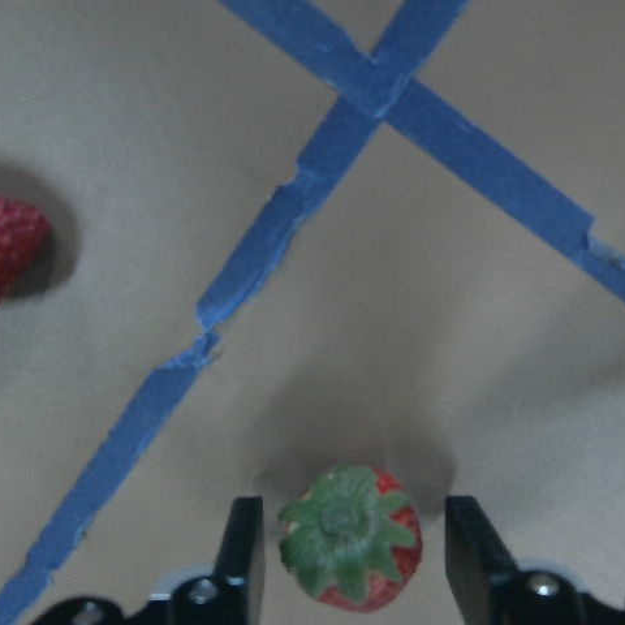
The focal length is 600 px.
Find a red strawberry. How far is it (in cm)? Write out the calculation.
Position in the image: (350, 547)
Edges: (301, 586), (405, 494)
Apparent span = √((405 - 301)² + (586 - 494)²) = 139 px
True span ≈ 3.0 cm
Depth = focal length × true span / apparent span = 600 × 3.0 / 139 = 12.9 cm
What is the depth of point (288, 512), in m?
0.137
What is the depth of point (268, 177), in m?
0.125
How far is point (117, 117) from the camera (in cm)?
12.0
